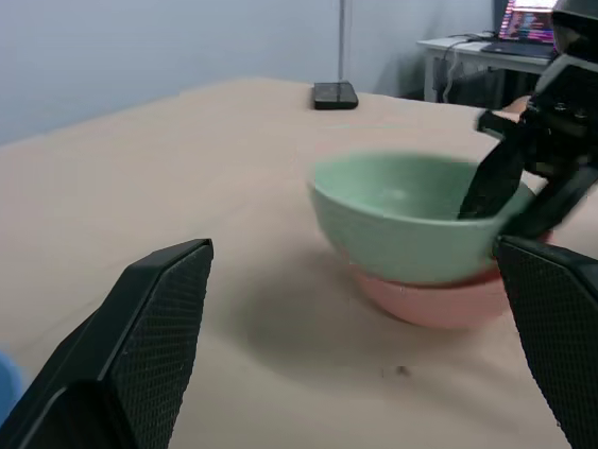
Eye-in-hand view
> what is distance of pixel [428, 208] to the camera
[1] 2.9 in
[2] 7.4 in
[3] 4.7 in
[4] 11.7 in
[4] 11.7 in
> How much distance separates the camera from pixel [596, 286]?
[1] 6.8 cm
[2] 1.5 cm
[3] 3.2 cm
[1] 6.8 cm
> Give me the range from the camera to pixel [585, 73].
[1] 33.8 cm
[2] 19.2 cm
[2] 19.2 cm
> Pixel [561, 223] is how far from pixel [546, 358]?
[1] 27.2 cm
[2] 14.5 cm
[2] 14.5 cm
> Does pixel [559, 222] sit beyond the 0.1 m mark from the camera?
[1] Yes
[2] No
[1] Yes
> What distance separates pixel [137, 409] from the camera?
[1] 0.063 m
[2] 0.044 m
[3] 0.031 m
[1] 0.063 m
